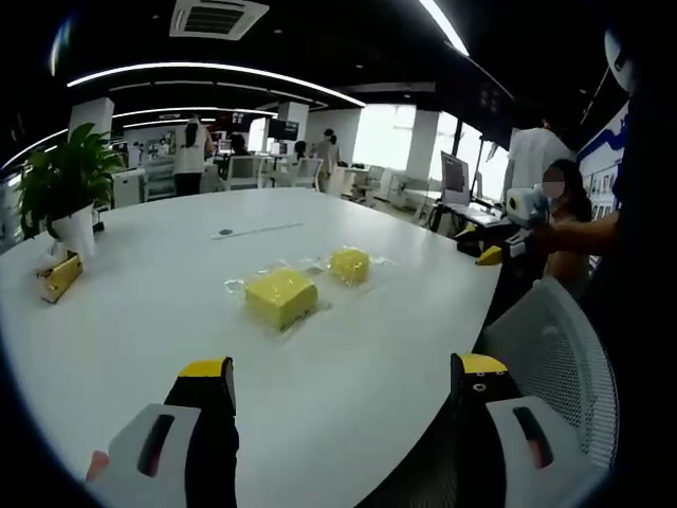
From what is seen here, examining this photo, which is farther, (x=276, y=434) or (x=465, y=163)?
(x=465, y=163)

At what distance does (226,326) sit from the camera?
264mm

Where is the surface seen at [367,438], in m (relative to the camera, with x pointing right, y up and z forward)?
(0.024, -0.178, 0.160)

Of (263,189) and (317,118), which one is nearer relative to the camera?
(263,189)

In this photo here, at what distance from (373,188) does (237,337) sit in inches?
186.84

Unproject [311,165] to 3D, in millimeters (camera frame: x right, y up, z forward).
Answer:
(-454, 1263, 3020)

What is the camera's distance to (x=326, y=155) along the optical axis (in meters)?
3.465

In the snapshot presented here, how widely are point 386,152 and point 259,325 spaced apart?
18.366ft

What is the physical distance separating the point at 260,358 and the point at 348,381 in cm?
10.6

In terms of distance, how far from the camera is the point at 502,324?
290 mm

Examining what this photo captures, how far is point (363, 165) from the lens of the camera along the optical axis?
16.633 feet

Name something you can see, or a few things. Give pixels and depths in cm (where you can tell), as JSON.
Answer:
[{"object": "mesh chair", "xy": [560, 349]}, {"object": "white table", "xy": [128, 318]}, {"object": "square block", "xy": [281, 297], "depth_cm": 28.5}, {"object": "rounded block", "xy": [349, 266], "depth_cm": 41.4}]

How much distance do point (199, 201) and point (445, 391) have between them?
3.333 feet

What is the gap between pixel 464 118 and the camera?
2.405ft

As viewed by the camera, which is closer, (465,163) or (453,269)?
(453,269)

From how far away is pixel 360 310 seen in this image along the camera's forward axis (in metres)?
0.350

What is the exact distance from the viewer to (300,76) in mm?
3769

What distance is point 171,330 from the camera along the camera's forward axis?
0.737ft
